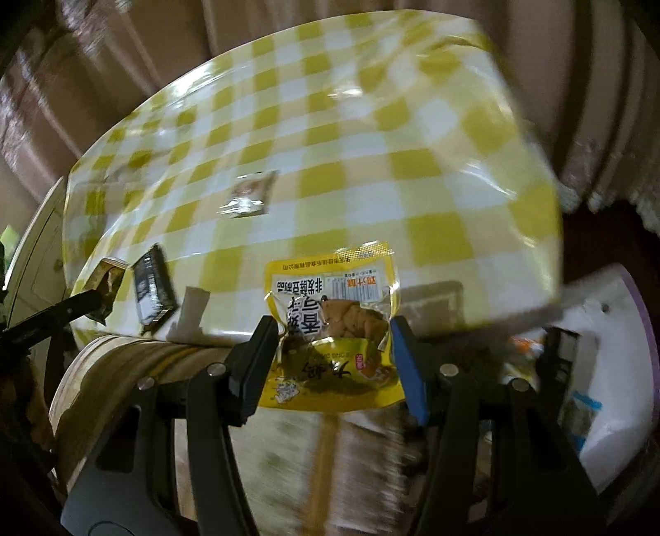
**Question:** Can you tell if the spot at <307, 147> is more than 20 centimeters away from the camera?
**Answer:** yes

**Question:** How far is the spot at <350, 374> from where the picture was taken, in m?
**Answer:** ~0.106 meters

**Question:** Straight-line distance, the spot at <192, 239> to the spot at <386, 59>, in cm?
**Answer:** ~41.0 centimeters

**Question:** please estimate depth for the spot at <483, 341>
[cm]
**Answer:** ~17.7 centimeters

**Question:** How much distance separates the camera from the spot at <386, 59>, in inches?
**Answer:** ~12.6 inches

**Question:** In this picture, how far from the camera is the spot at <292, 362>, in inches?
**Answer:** ~4.4 inches

